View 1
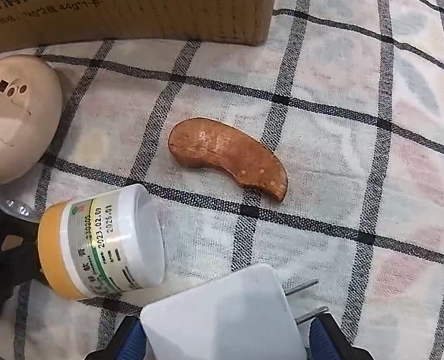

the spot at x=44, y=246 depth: 0.097 m
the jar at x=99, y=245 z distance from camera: 0.096 m
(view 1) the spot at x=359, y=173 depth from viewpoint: 0.136 m
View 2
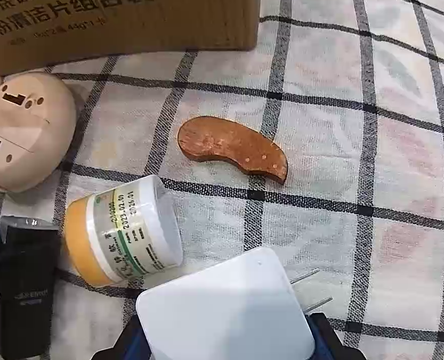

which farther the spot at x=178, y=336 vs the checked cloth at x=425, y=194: the checked cloth at x=425, y=194
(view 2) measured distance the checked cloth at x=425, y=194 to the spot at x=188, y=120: 0.132 m
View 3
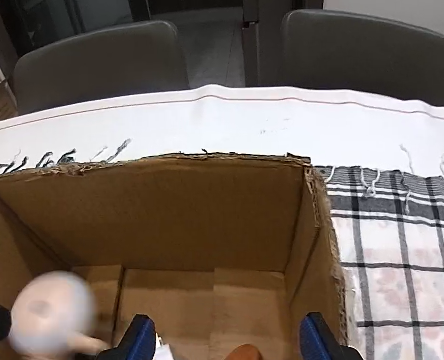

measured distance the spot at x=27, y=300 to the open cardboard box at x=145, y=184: 0.116 m
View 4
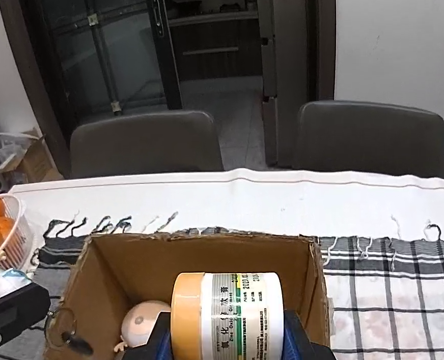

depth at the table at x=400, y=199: 0.528 m
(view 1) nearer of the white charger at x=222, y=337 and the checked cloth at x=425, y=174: the white charger
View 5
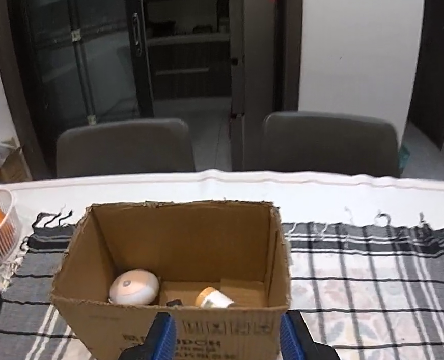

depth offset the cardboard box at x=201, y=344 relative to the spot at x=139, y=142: -0.462 m
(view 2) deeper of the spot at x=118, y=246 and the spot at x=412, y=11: the spot at x=412, y=11
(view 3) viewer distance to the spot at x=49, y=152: 0.450 m
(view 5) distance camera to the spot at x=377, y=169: 0.745 m
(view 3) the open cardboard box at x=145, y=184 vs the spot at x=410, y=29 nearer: the open cardboard box at x=145, y=184
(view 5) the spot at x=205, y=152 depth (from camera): 2.410 m
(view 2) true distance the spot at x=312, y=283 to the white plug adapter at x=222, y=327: 0.058 m
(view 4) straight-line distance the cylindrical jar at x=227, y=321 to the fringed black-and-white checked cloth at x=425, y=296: 0.407 m
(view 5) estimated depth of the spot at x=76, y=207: 0.644 m
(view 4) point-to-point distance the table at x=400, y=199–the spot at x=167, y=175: 0.478 m
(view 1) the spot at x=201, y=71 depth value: 0.153 m
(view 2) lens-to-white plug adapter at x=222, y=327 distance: 0.093 m
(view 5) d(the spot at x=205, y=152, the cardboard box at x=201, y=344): 2.166 m
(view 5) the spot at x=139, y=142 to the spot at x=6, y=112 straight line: 1.341 m
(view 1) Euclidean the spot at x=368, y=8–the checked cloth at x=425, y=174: 0.110 m
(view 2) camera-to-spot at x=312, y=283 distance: 0.134 m
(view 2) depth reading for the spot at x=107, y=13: 0.141 m
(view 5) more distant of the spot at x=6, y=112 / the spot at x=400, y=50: the spot at x=6, y=112
